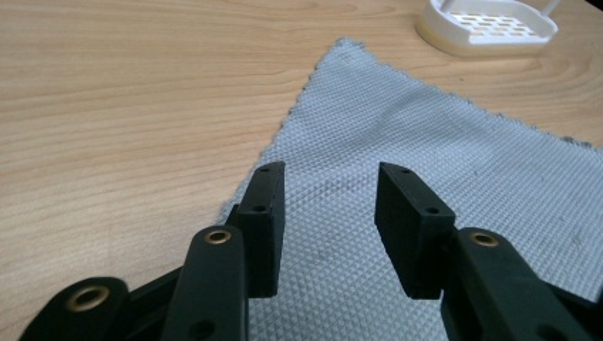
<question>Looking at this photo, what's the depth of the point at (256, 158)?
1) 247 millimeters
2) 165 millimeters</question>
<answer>2</answer>
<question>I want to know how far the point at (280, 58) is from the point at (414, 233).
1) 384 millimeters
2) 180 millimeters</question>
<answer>2</answer>
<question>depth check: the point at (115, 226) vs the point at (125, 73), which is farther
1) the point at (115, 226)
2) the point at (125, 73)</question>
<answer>2</answer>
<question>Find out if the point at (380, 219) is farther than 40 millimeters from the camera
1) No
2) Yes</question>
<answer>2</answer>
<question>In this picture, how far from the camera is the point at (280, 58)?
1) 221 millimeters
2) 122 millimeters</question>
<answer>1</answer>
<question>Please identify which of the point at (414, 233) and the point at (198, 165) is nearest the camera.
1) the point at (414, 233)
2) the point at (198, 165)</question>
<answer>1</answer>
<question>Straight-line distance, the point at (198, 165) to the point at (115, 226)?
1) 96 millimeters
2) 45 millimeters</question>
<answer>2</answer>
